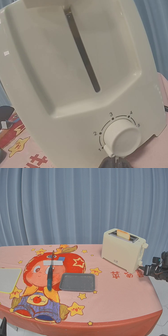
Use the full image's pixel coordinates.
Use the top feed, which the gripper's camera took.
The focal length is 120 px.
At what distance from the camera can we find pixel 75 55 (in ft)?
0.268

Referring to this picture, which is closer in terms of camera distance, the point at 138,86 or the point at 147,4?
the point at 138,86

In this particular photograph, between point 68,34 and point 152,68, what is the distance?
0.073 metres

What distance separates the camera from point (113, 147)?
75 mm

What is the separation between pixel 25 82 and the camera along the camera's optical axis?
0.074 m

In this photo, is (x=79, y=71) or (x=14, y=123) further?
(x=14, y=123)

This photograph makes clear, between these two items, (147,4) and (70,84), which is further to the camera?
(147,4)

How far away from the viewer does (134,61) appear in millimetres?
88

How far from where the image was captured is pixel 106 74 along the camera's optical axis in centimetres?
8.7

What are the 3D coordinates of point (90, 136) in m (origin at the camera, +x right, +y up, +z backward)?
(0.003, -0.039, -0.082)

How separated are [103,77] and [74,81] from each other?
2.2 centimetres

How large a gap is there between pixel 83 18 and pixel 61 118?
0.071 metres

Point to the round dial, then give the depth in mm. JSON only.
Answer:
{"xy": [121, 137], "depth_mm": 75}

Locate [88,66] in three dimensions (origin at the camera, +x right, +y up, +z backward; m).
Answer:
(0.003, 0.012, -0.085)

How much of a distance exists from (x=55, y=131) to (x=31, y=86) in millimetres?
34

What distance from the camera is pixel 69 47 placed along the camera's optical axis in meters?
0.080

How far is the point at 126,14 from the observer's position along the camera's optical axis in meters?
0.080

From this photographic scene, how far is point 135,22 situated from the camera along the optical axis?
0.082m
